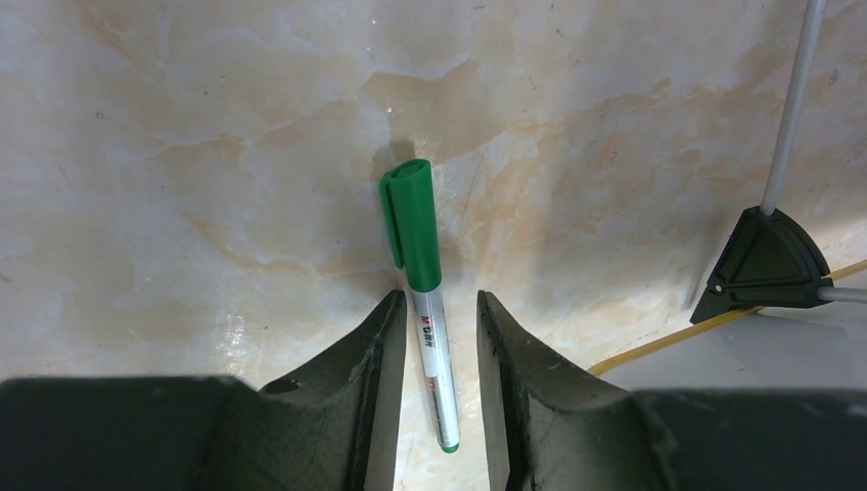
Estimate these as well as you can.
- sideways move needed to align with the green marker?
- 0.9 centimeters to the left
- Distance from the jaw tips to the green marker along the approach axis?
- 0.9 centimeters
